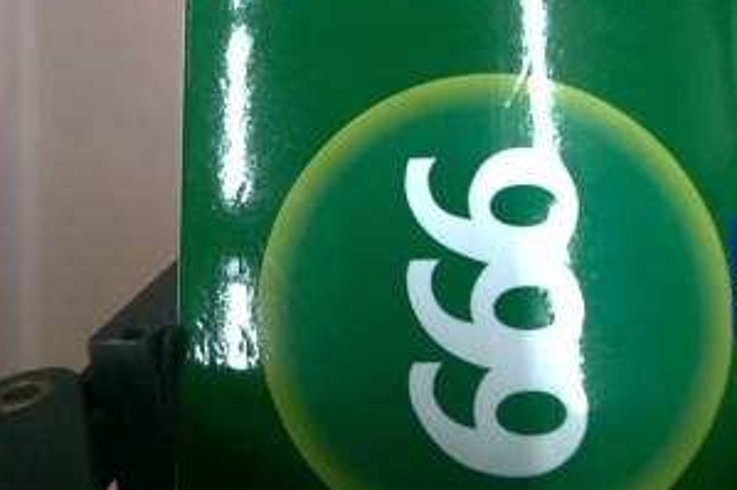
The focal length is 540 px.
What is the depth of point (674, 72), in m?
0.065
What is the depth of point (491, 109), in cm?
6.5
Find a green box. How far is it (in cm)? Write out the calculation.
Pixel: (489, 129)
Opposite edges: (183, 235), (730, 235)
Apparent size = 730 − 183 = 547 px
Actual size ≈ 6.7 cm
Distance = focal length × actual size ÷ apparent size = 540 × 6.7 ÷ 547 = 6.6 cm
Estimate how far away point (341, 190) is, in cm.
6.6
